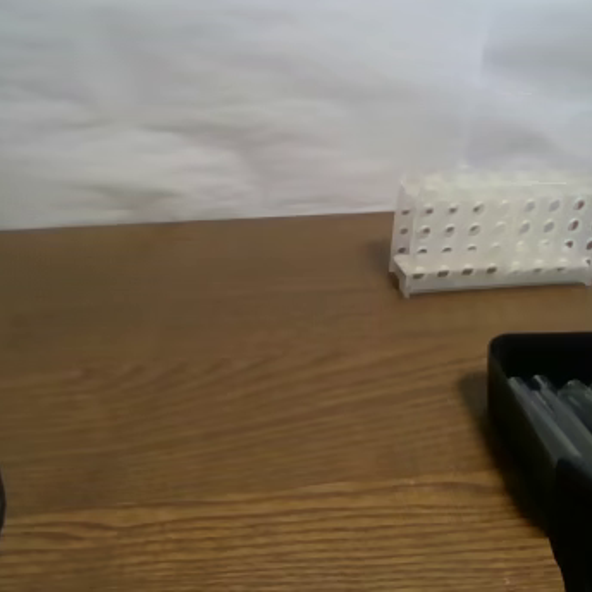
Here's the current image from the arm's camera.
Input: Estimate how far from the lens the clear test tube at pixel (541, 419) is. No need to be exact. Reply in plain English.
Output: The distance from the camera to the clear test tube at pixel (541, 419) comes out to 340 mm.
